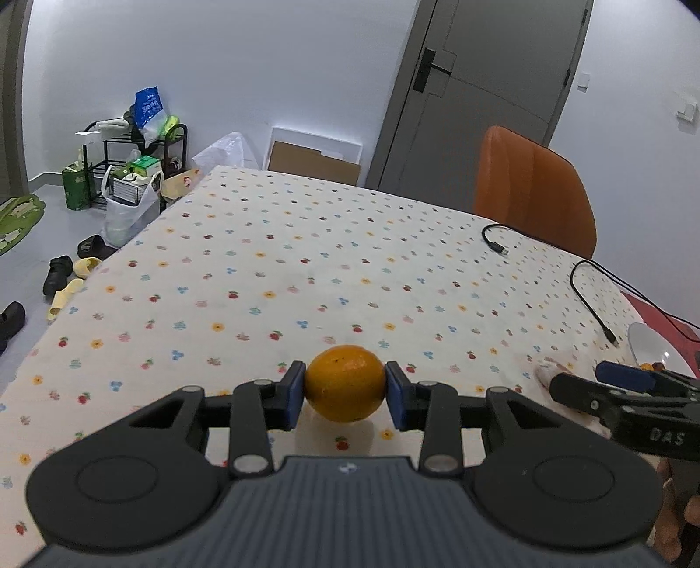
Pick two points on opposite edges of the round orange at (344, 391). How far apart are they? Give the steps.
Physical span ~ 3.2 cm
Endpoints: (344, 345), (344, 421)
Apparent span = 421 - 345 = 76 px
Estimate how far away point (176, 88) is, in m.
1.237
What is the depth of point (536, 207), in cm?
61.5
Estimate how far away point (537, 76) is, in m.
1.136
